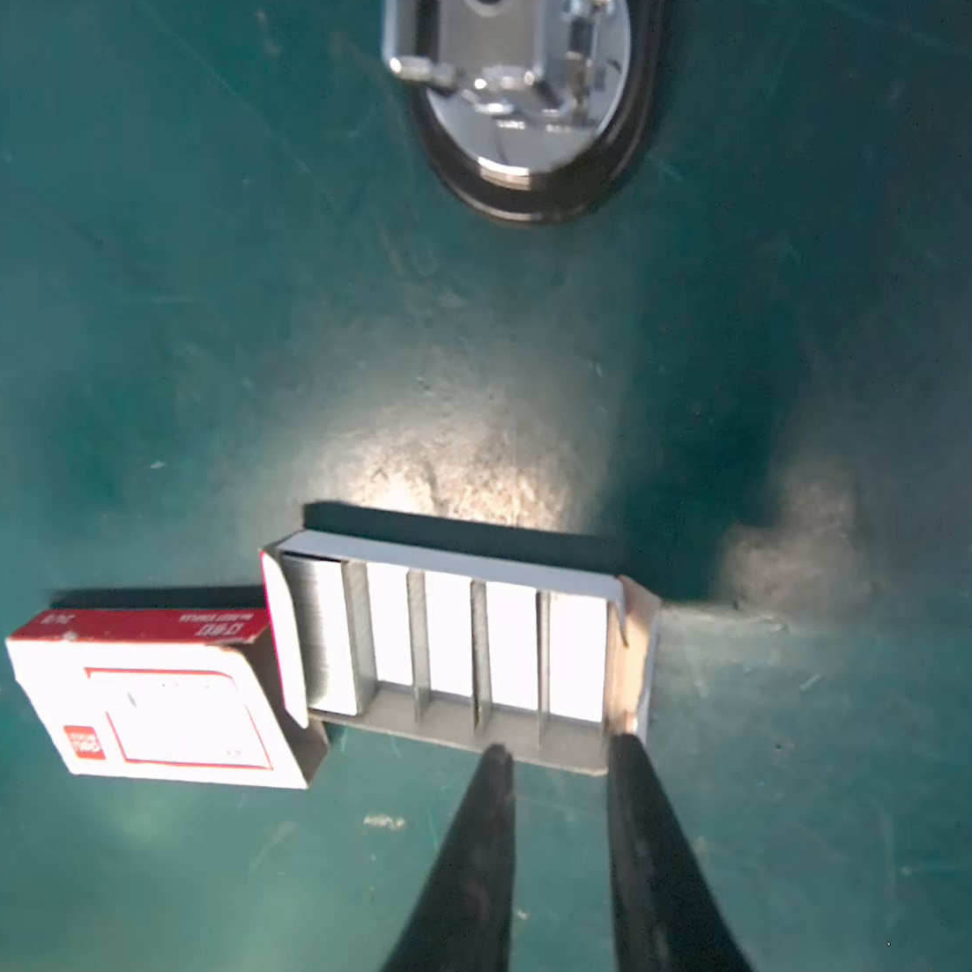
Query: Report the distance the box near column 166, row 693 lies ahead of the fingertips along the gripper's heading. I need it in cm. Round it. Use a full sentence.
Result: The fingertips would draw level with the box near column 166, row 693 after a forward move of 3 centimeters.
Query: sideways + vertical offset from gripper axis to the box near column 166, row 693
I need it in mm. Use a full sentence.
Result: Aligning the claw with the box near column 166, row 693 in the end effector's frame takes 84 millimeters to the left and 21 millimeters down.
